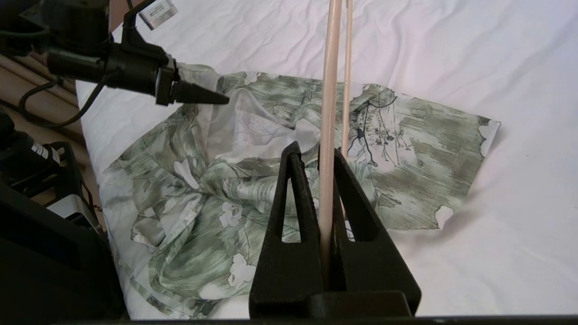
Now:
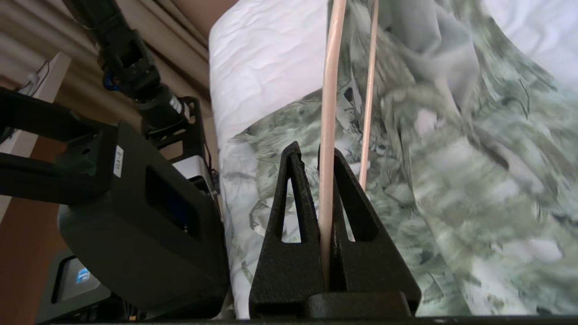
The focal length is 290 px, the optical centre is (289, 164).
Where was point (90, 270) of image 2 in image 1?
out of view
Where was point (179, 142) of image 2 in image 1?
[52, 188]
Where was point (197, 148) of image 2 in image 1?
[72, 188]
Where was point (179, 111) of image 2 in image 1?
[45, 156]
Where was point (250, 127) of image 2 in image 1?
[123, 154]
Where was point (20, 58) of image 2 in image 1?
out of view
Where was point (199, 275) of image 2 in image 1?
[83, 300]
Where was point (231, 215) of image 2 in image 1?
[115, 238]
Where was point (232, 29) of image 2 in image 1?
hidden
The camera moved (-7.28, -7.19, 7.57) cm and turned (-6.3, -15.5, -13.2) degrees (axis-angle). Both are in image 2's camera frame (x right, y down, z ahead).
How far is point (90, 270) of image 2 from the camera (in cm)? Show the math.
In image 1: out of view, so can't triangulate
Depth by eye ≈ 32.9 cm
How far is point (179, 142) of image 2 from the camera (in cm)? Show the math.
In image 1: (52, 188)
Lens distortion: small
Corrected for the turn = (52, 188) rotated by (6.3, 15.5, 13.2) degrees = (164, 116)
Disparity in y = 116 - 142 = -26 px
Pixels from centre = 116 - 164 = -48 px
Depth = (focal length * move down - pixels from centre * move ahead) / disparity = (290 * (-7.19) - (-48) * 7.57) / (-26) = (-2085.1 - (-363.36)) / (-26) = -1721.74 / (-26) = 66.2 cm
